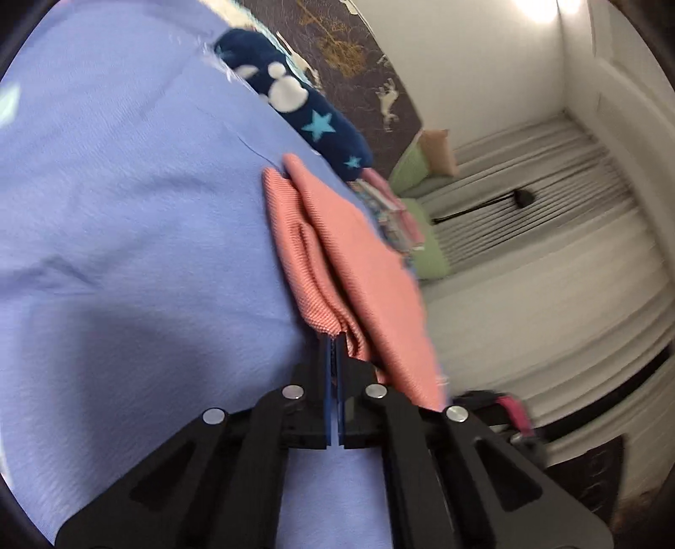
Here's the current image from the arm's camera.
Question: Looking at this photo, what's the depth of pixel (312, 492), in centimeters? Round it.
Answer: 9 centimeters

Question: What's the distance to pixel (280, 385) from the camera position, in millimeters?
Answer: 113 millimeters

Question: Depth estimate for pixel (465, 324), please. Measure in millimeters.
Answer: 1354 millimeters

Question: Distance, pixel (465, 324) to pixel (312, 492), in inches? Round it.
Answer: 59 inches

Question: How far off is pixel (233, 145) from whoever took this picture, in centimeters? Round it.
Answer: 16 centimeters

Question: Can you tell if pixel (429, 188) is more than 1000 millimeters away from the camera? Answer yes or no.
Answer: yes

